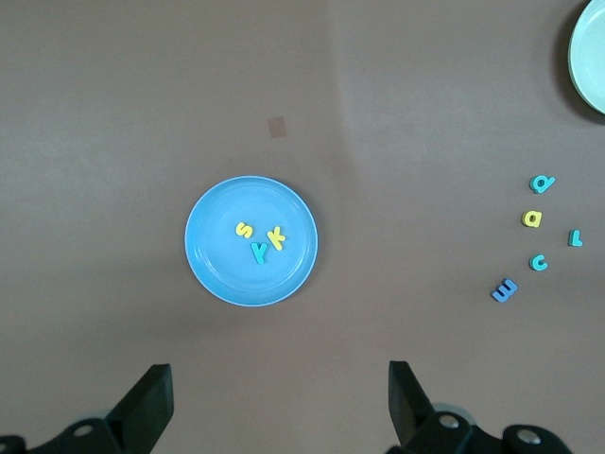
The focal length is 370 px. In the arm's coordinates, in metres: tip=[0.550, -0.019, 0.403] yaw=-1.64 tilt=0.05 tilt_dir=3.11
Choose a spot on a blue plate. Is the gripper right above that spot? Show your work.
Blue plate: at (236, 262)
Going straight down, the gripper lands at: (298, 236)
Offset right in the picture: about -0.097 m
Offset up in the picture: about -0.038 m
Picture right, in the arm's axes = (cos(yaw), sin(yaw)) = (cos(-1.64), sin(-1.64)) = (-0.069, -0.998)
Picture up, in the arm's axes = (-sin(yaw), cos(yaw)) = (0.998, -0.069)
Move = offset right * picture right + offset up * picture up = -0.097 * (-0.069, -0.998) + (-0.038) * (0.998, -0.069) = (-0.031, 0.099) m
Target = tip + move = (0.550, -0.019) + (-0.031, 0.099) = (0.519, 0.080) m
Length of the move = sqrt((-0.031)^2 + 0.099^2) = 0.104 m
Lined up (within 0.02 m)? 0.104 >= 0.02, so no
